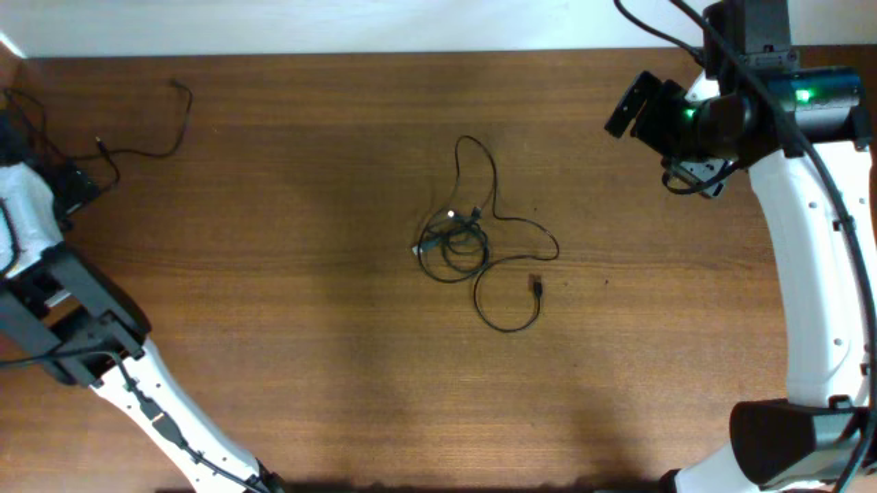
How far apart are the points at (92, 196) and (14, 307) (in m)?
0.391
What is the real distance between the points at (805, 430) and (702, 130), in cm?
26.6
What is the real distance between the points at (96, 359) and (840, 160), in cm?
66.5
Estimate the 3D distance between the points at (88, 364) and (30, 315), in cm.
7.2
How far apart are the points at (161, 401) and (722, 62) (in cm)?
62.1
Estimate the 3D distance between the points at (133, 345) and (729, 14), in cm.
62.4
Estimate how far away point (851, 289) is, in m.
0.415
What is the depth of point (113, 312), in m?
0.615
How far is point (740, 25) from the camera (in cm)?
49.8
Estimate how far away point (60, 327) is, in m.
0.611
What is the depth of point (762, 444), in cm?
46.3
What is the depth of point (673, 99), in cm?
61.4
